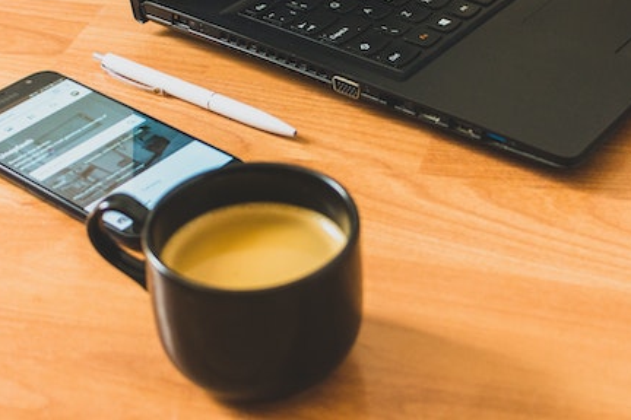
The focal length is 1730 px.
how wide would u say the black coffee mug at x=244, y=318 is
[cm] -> roughly 9.3 centimeters
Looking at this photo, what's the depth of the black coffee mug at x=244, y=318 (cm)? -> roughly 64.7 centimeters
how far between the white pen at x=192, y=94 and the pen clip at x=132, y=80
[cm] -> roughly 3.7 centimeters
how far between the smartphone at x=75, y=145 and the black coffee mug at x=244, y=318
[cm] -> roughly 19.3 centimeters
